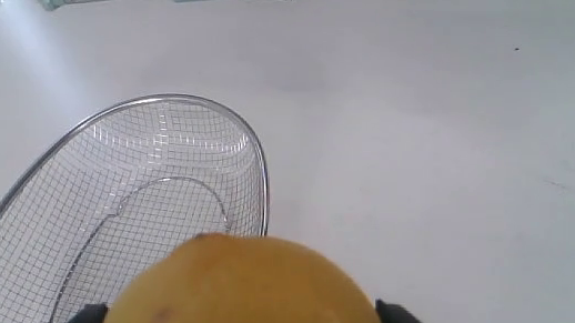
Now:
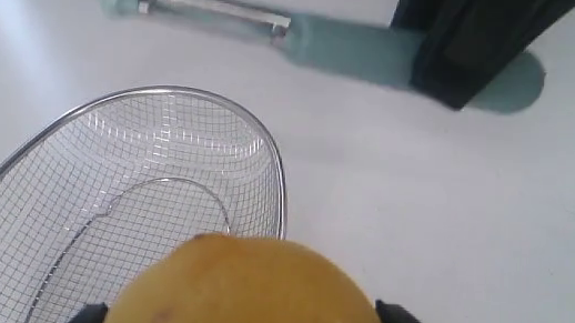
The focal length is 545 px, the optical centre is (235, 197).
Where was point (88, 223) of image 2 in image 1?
[101, 223]
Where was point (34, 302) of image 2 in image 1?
[59, 296]
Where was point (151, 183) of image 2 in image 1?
[155, 183]
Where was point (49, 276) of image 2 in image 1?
[70, 273]
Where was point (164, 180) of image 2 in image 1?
[166, 179]
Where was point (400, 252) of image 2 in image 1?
[381, 229]
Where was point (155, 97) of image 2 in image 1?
[151, 105]
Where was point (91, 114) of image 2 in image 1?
[95, 126]
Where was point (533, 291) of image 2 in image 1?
[502, 256]
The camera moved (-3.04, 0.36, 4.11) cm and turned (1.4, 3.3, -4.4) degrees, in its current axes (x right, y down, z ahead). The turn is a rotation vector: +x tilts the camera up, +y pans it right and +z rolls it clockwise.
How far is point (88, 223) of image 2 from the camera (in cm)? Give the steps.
Match in image 1: (101, 223)
Lens distortion: small
With the camera's turn undone = (101, 223) rotated by (-1.4, -3.3, 4.4) degrees = (65, 225)
Shift in x = 65 - 88 = -23 px
Pixels from centre = 65 - 235 = -170 px
Depth = (focal length * move right - pixels from centre * move ahead) / shift = (545 * (-3.04) - (-170) * 4.11) / (-23) = (-1656.8 - (-698.7)) / (-23) = -958.1 / (-23) = 41.7 cm
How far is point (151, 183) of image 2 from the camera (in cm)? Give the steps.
Match in image 1: (155, 183)
Lens distortion: small
With the camera's turn undone = (155, 183) rotated by (-1.4, -3.3, 4.4) degrees = (124, 189)
Shift in x = 124 - 151 = -27 px
Pixels from centre = 124 - 235 = -111 px
Depth = (focal length * move right - pixels from centre * move ahead) / shift = (545 * (-3.04) - (-111) * 4.11) / (-27) = (-1656.8 - (-456.21)) / (-27) = -1200.59 / (-27) = 44.5 cm
